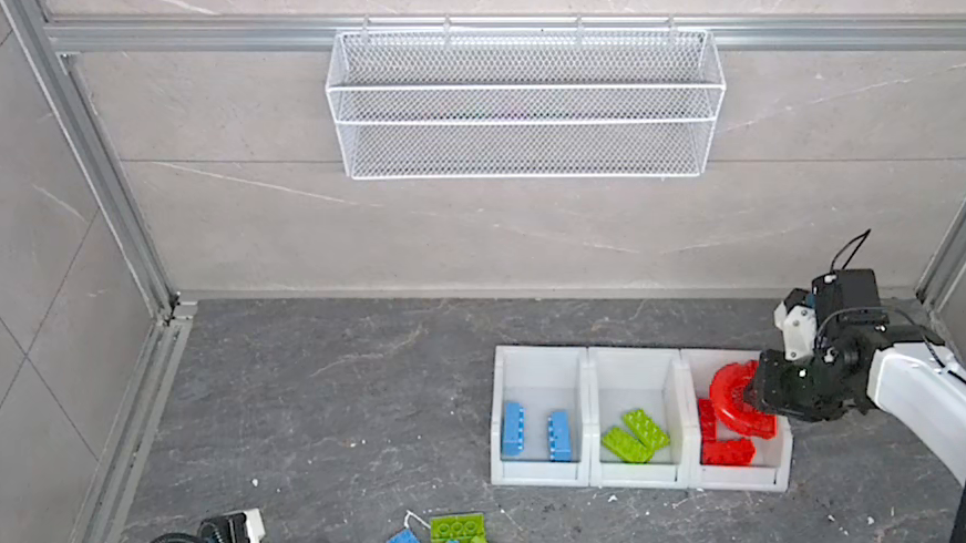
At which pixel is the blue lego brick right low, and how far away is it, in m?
(561, 437), 1.031 m
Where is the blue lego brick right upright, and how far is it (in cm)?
(514, 415), 105.1 cm
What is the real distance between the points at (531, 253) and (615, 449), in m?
0.34
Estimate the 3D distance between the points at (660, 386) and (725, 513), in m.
0.20
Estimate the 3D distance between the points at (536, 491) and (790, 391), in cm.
33.0
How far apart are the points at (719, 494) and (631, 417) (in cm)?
14.9
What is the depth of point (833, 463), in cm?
104.8
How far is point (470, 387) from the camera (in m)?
1.13
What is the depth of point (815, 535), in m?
0.98
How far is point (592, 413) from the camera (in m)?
1.00
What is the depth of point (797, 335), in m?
0.94
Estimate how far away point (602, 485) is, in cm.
101.2
